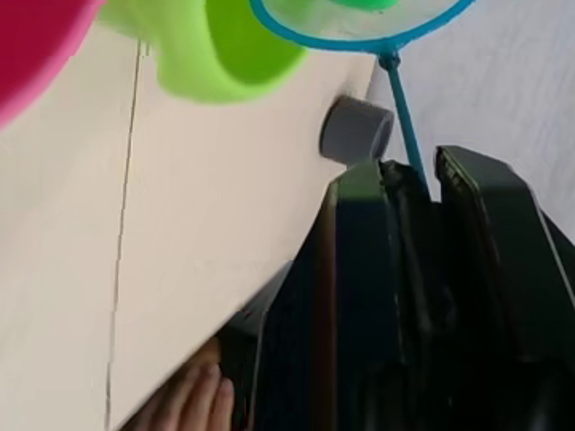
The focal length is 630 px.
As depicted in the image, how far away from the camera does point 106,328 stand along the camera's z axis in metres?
0.391

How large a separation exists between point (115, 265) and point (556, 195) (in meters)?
0.512

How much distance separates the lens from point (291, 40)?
19.3 cm

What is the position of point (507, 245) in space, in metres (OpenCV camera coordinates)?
(0.023, 0.003, 0.065)

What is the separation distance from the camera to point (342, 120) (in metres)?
0.585

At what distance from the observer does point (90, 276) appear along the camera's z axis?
1.117 feet

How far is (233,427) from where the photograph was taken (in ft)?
2.080

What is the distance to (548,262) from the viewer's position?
64mm

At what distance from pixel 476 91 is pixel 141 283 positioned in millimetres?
433

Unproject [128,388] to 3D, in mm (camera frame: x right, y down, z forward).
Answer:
(-123, 134, 508)

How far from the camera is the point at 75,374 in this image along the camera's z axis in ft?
1.250

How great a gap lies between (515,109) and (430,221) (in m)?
0.636

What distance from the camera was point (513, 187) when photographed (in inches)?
2.87

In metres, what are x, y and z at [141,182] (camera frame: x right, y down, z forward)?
(-0.078, -0.018, 0.344)

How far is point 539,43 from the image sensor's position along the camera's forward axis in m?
0.619
